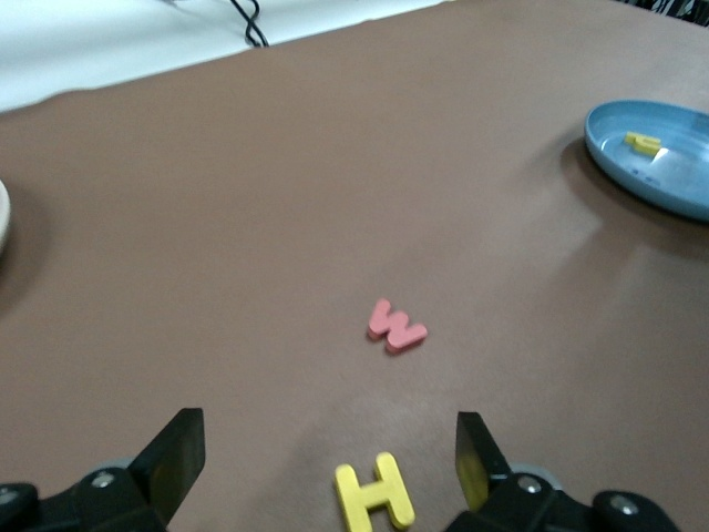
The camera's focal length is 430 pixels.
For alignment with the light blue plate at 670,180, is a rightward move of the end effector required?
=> yes
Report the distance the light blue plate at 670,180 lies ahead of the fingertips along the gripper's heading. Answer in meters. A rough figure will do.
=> 0.26
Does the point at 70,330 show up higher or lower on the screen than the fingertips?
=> higher
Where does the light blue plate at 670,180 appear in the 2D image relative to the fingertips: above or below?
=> above
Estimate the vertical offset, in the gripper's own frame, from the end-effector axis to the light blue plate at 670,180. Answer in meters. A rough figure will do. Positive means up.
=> +0.13
